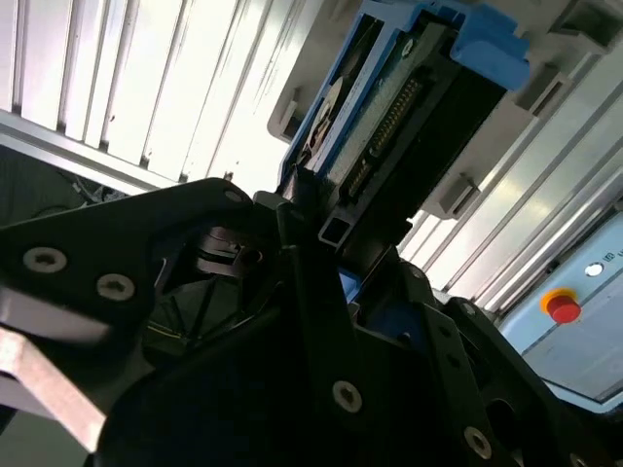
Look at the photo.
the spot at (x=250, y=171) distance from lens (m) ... 0.385
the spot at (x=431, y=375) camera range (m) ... 0.081
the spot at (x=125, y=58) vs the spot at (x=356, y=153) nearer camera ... spot at (x=356, y=153)
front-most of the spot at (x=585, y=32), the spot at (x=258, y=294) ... spot at (x=258, y=294)
